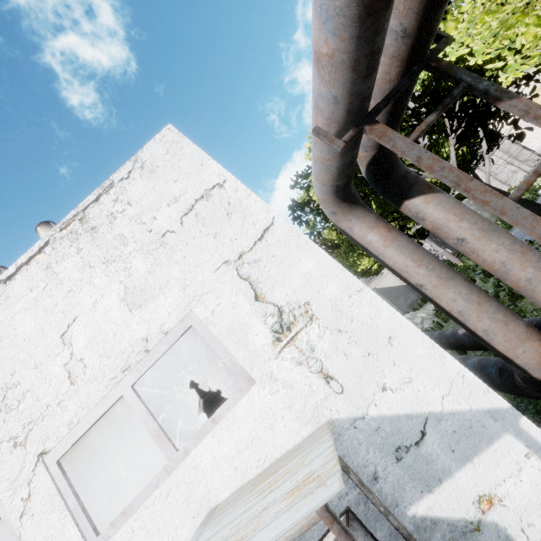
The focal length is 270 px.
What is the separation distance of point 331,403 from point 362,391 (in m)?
0.38

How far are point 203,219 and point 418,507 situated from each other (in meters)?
4.35

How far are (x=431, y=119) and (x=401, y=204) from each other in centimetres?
192

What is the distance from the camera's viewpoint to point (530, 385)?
371 centimetres

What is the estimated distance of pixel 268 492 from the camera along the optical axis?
7.74ft

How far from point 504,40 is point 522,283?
3383 millimetres

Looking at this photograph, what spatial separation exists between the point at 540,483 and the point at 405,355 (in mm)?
1667

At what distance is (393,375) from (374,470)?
1.02 metres

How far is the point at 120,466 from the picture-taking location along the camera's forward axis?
15.6 m

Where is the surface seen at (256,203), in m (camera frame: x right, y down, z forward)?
(-0.21, -1.01, 4.08)

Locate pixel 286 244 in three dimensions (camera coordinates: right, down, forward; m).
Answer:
(0.23, -0.36, 3.83)

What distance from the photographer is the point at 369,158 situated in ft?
13.7

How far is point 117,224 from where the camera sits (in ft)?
14.3

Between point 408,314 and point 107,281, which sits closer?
point 107,281

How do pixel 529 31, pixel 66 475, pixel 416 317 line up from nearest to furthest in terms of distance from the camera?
pixel 66 475 < pixel 529 31 < pixel 416 317

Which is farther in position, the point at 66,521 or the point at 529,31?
the point at 529,31

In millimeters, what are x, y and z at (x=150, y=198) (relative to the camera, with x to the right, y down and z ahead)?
(-1957, -1174, 4395)

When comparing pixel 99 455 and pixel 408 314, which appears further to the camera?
pixel 408 314

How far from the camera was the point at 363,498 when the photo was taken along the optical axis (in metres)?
2.91

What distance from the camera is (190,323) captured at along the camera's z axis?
3.76 m

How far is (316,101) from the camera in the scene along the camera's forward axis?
262cm

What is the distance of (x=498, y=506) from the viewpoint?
8.95 feet

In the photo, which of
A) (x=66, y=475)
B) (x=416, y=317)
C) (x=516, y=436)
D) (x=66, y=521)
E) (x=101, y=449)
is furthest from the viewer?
(x=416, y=317)
